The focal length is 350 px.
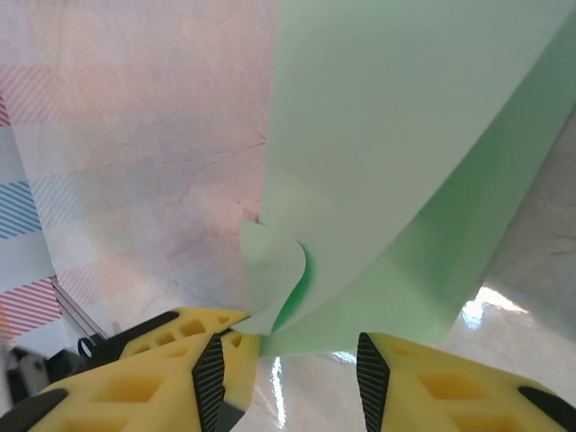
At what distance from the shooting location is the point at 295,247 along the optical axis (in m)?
0.153

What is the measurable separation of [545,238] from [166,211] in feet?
0.669

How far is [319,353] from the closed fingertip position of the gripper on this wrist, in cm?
7.8

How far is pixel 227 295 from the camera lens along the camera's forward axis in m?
0.208

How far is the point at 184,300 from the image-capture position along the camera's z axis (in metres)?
0.251

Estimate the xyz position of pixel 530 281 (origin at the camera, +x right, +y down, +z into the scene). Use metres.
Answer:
(0.066, 0.017, 0.094)

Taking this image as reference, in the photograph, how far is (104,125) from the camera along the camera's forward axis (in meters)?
0.267

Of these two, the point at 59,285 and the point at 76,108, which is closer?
the point at 76,108

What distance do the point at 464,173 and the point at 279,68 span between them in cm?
7.7

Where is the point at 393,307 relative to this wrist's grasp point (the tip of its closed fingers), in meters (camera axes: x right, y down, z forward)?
(0.038, -0.003, 0.033)

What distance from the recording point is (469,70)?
0.297 feet

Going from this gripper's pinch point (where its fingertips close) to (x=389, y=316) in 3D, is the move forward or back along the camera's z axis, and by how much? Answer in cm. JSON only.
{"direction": "forward", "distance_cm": 3.5}

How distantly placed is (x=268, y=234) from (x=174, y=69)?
0.327 feet

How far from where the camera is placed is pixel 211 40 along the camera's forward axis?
0.156 meters

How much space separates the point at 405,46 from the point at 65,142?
0.354 m

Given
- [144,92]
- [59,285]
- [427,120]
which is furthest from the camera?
[59,285]

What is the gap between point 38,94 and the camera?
1.208ft

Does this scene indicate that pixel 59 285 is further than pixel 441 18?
Yes

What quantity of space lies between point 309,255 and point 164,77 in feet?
0.414

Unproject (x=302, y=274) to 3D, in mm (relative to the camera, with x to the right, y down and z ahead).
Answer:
(8, 25, 154)

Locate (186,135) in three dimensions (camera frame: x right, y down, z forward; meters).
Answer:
(-0.053, -0.044, 0.191)

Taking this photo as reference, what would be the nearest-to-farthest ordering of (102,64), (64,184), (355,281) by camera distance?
1. (355,281)
2. (102,64)
3. (64,184)

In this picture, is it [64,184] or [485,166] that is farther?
[64,184]

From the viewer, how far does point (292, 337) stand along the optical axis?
0.550ft

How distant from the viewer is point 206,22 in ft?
0.508

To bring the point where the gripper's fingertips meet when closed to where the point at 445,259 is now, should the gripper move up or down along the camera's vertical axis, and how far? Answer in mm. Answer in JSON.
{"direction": "up", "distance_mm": 22}

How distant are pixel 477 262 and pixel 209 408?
82 millimetres
